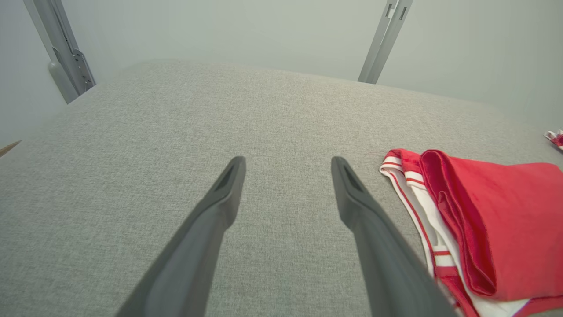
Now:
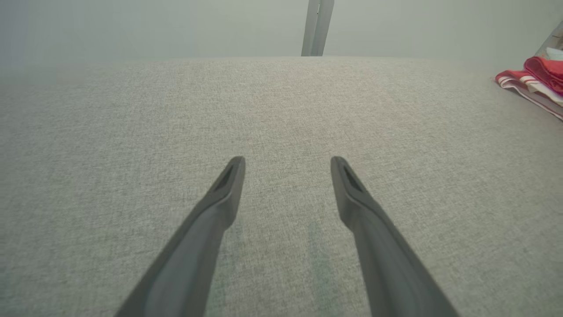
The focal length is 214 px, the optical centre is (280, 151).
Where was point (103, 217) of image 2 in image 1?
[250, 141]
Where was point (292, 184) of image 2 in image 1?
[344, 149]
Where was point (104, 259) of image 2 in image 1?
[253, 156]
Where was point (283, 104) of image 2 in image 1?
[344, 109]
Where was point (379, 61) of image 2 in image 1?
[421, 95]
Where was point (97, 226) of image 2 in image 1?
[248, 143]
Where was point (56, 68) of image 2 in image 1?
[201, 61]
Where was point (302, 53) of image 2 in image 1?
[358, 79]
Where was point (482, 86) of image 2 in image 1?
[503, 128]
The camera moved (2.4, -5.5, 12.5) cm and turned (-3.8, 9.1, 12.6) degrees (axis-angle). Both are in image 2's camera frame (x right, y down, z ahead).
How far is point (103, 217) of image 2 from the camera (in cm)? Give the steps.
In image 1: (250, 141)
Lens distortion: too large to triangulate
Depth ~ 12.1 cm
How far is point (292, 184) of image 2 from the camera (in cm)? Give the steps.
In image 1: (344, 149)
Lens distortion: small
Corrected for the turn = (344, 149) rotated by (3.8, -9.1, -12.6) degrees = (305, 125)
Shift in y = 125 - 184 = -59 px
Pixels from centre = 125 - 151 = -26 px
Depth = (focal length * move down - pixels from centre * move ahead) / shift = (214 * (-5.5) - (-26) * 12.5) / (-59) = (-1177 - (-325)) / (-59) = -852 / (-59) = 14.4 cm
